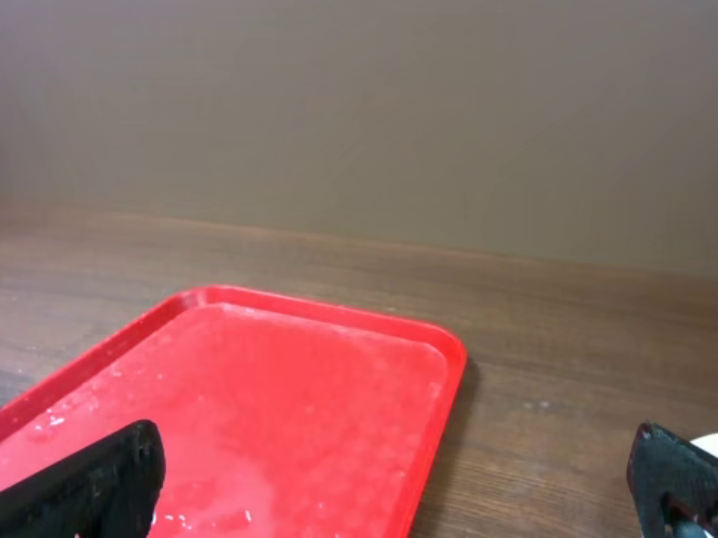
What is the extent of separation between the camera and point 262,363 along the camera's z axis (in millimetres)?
414

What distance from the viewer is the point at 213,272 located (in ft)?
1.879

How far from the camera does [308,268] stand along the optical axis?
22.80 inches

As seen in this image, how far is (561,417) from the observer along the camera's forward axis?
0.346 metres

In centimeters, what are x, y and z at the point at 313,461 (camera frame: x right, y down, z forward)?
(-2.9, 12.5, 31.8)

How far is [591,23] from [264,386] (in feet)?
1.510

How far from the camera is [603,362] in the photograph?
401mm

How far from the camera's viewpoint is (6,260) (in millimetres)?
614

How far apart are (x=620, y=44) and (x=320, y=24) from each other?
0.321 m

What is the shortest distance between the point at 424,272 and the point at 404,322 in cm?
13.2

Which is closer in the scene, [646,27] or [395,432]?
[395,432]

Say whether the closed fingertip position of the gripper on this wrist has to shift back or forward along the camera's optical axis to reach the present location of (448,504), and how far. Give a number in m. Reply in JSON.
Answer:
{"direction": "forward", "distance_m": 0.192}

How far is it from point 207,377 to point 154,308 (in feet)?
0.375

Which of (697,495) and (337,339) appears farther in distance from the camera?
(337,339)

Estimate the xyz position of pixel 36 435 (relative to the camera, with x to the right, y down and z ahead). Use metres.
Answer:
(-0.221, 0.115, 0.350)

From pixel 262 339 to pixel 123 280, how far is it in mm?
219

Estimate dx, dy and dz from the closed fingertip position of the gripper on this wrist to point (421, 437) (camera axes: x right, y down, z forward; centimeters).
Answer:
(3.6, 8.2, 23.8)

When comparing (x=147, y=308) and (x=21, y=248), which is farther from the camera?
(x=21, y=248)

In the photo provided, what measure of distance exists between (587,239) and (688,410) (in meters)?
0.257

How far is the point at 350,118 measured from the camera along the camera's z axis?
592mm

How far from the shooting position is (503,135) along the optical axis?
1.767 feet

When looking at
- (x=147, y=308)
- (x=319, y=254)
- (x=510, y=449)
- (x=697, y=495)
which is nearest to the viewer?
(x=697, y=495)

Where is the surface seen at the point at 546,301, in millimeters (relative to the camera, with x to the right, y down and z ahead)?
(198, 34, 497)

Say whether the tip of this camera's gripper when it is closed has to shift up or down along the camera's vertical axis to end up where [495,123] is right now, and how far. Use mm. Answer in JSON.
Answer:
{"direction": "up", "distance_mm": 199}

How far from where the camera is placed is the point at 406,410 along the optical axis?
357 mm

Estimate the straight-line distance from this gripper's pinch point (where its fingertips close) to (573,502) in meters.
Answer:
0.249

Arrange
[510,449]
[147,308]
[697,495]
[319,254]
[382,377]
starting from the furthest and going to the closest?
[319,254]
[147,308]
[382,377]
[510,449]
[697,495]
